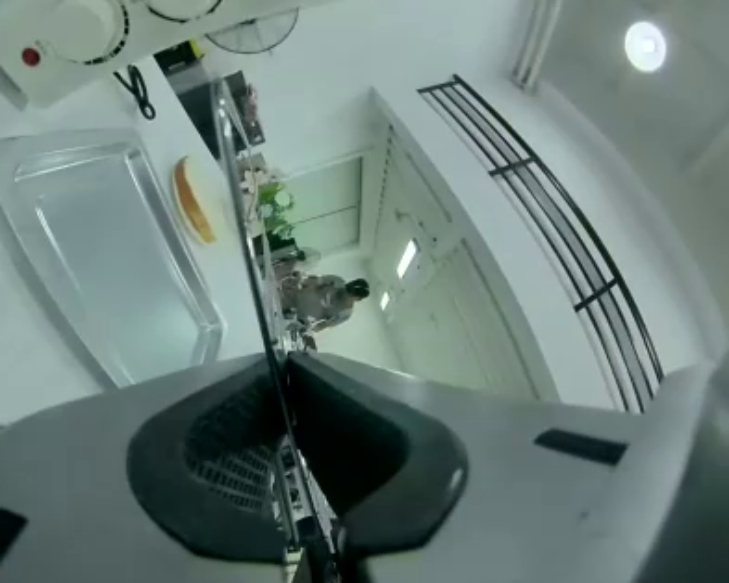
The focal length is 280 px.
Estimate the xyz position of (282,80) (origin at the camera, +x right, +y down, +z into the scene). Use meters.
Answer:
(-0.767, -2.246, 2.362)

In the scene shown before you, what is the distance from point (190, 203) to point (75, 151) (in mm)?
206

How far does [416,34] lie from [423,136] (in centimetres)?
128.8

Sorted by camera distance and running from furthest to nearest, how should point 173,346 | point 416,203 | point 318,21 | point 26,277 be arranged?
point 416,203, point 318,21, point 173,346, point 26,277

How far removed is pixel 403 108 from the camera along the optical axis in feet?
9.302

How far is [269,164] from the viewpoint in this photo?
3.449 metres

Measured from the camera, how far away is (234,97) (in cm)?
181.2

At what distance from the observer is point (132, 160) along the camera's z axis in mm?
215

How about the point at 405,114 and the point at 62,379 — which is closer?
the point at 62,379

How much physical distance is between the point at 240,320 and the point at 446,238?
330.0 centimetres

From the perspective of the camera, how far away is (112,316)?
6.47 inches

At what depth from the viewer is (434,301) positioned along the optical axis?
459.1 centimetres

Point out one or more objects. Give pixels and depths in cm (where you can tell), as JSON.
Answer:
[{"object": "tray", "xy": [106, 246], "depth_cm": 16.8}, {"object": "rack", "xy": [247, 231]}]

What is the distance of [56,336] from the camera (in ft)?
0.354

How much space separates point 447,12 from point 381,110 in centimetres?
149.6

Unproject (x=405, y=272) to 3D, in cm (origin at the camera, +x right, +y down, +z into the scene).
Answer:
(65.0, -30.0, 461.4)

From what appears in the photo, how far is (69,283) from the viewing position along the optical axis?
0.123 m

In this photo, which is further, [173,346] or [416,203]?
[416,203]
